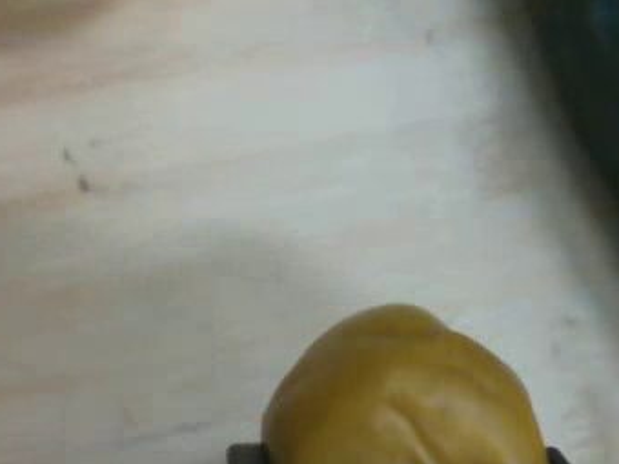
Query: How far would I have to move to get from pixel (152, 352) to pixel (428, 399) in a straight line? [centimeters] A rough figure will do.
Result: 11
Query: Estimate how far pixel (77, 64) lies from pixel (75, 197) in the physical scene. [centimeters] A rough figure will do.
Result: 3
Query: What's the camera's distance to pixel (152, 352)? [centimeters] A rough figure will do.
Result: 26
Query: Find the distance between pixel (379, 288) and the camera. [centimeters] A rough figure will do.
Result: 27
